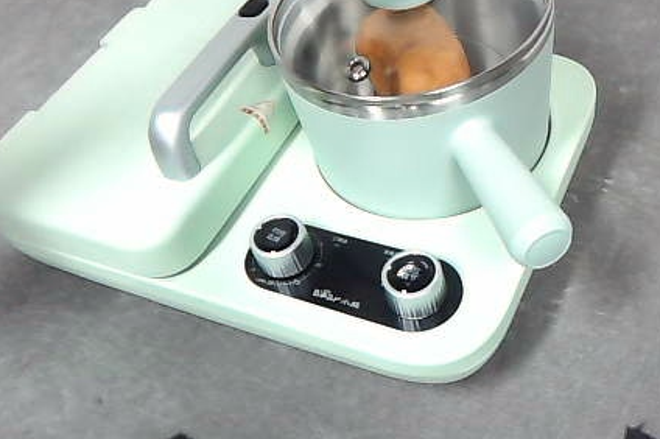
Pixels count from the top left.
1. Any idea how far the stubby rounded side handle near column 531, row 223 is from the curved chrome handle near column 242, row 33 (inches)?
9.1
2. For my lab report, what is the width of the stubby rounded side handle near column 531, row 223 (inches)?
1.1
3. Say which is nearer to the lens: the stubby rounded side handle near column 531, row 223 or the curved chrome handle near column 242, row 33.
stubby rounded side handle
